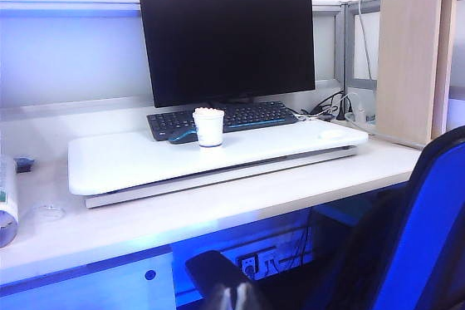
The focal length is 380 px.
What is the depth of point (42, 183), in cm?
94.0
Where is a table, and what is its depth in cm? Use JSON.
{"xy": [249, 208], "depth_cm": 74.7}
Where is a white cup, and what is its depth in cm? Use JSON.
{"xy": [209, 126], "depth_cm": 93.9}
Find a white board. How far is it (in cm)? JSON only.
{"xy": [124, 162], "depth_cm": 88.0}
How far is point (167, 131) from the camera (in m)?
1.071
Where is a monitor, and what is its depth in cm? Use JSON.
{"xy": [226, 44], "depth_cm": 120.1}
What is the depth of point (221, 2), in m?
1.172
